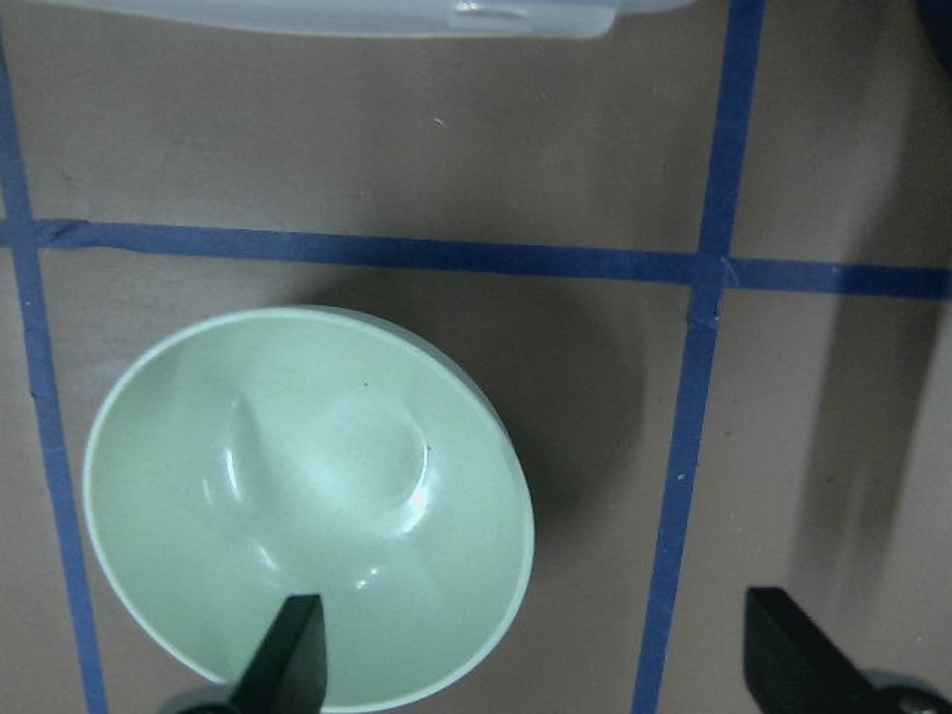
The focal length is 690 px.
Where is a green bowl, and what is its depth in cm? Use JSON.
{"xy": [283, 452], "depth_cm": 25.2}
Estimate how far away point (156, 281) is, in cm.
24.1
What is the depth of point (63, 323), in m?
0.25
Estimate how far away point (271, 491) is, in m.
0.26
